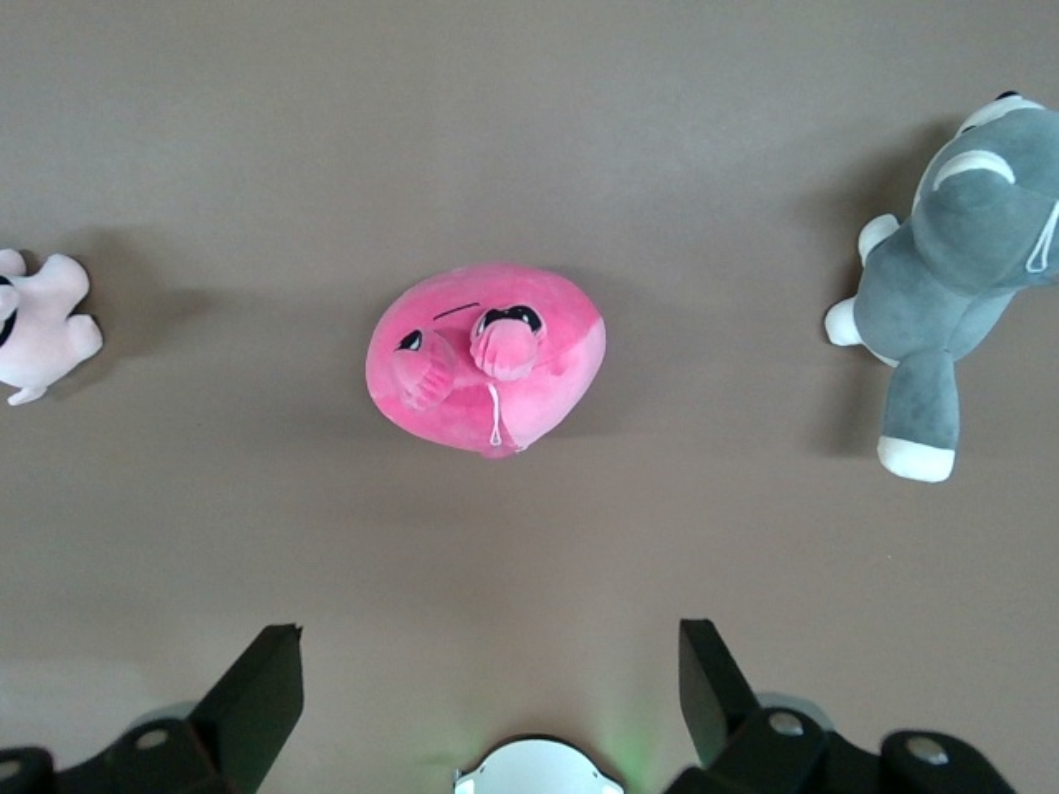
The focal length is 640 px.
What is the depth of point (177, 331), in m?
0.60
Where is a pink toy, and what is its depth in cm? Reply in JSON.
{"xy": [487, 351], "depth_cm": 39.5}
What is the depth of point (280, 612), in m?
0.68
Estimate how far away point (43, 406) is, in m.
0.63
